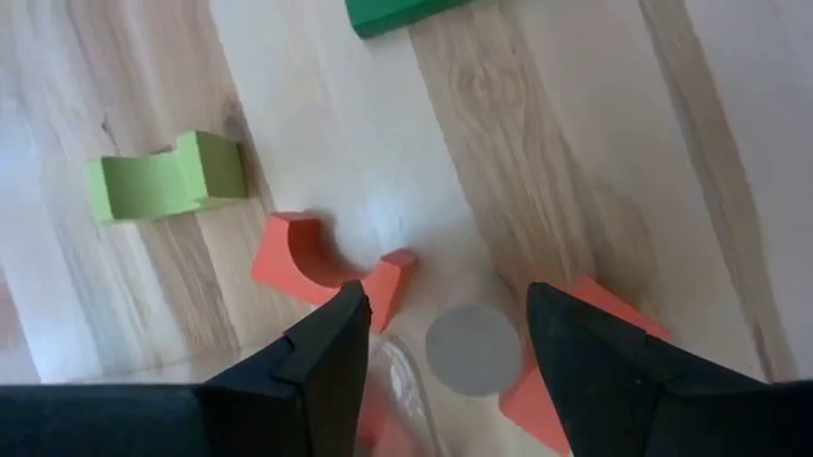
**Question:** Moving the green notched block at (161,184) away from the photo's centre by pushing: which side is the pusher on, left or right?
(1) right
(2) left
**Answer:** (1) right

**Question:** If a person has spotted the green notched block at (161,184), is looking rightward in the picture the right advice for finding the orange arch block at (297,267)?
(1) no
(2) yes
**Answer:** (2) yes

**Question:** For a loop over y counting up from 0 in top-left-origin pixel coordinates, which is reached first, the green notched block at (161,184) or the orange arch block at (297,267)?
(1) the orange arch block
(2) the green notched block
**Answer:** (2) the green notched block

**Question:** Using screen coordinates where y increases downward, is the dy needed to move a cursor from the green notched block at (161,184) to the orange arch block at (297,267) negative or positive?
(1) positive
(2) negative
**Answer:** (1) positive

**Question:** Splitting the photo into two halves along a vertical line through the gripper, is the orange arch block at (297,267) missing from the right or left part?
(1) right
(2) left
**Answer:** (1) right

